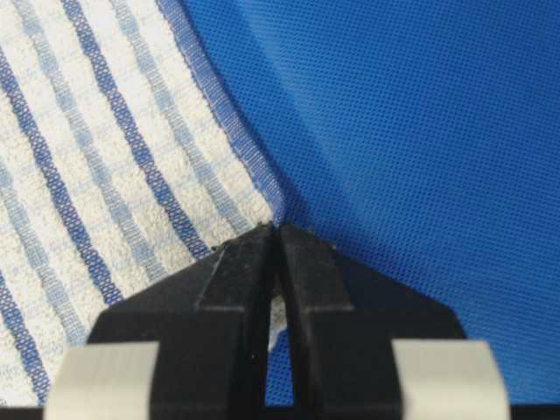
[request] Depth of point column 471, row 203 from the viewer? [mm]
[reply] 141 mm, roughly.
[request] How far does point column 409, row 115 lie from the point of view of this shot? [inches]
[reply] The camera is 5.6 in from point column 409, row 115.
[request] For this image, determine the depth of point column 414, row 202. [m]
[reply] It's about 0.141 m away.
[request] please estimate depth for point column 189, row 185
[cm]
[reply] Close to 15.8 cm.
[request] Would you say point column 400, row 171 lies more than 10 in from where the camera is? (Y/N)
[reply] N
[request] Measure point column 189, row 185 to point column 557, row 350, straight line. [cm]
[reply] ~10.4 cm
